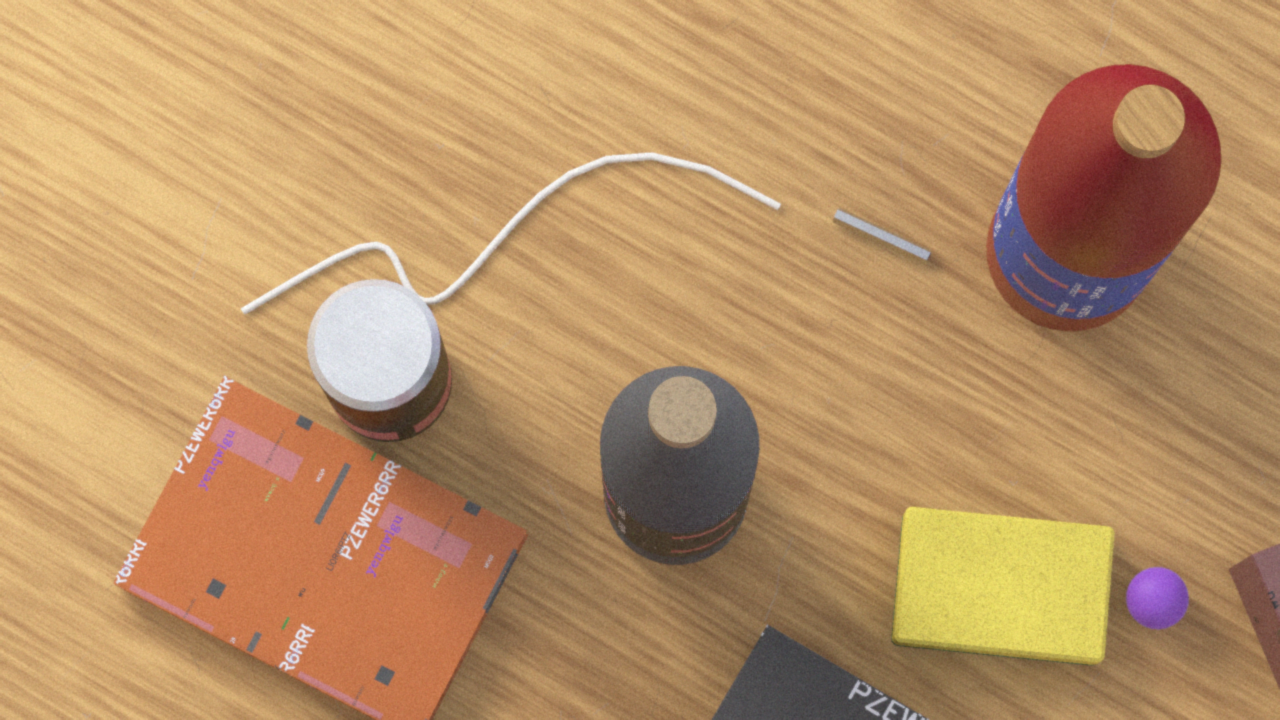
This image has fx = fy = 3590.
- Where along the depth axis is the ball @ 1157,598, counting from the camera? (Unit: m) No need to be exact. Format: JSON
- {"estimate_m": 1.8}
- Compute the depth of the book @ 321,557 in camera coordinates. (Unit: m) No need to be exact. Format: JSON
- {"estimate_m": 1.9}
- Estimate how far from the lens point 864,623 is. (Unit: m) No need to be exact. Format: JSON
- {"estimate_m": 1.9}
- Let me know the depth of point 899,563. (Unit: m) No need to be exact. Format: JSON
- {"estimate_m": 1.9}
